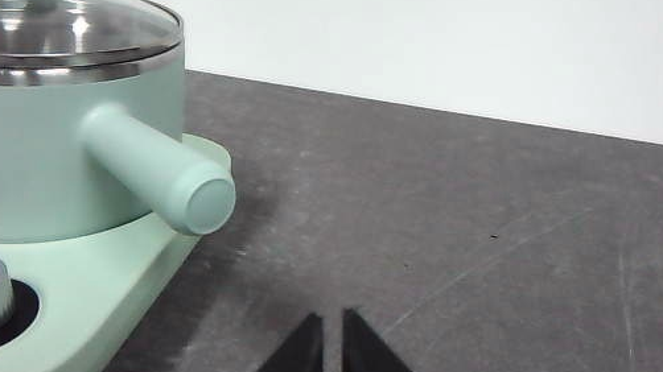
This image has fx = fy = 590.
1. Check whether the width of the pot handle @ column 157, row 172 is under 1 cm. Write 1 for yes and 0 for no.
0
